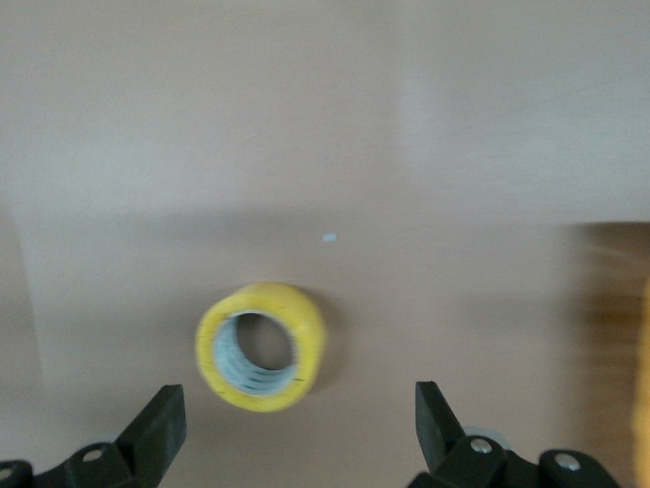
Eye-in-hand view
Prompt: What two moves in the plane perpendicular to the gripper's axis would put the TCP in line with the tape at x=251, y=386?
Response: left: 2.3 inches, down: 3.6 inches

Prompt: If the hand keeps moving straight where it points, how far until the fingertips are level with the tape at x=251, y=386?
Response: around 7.4 inches

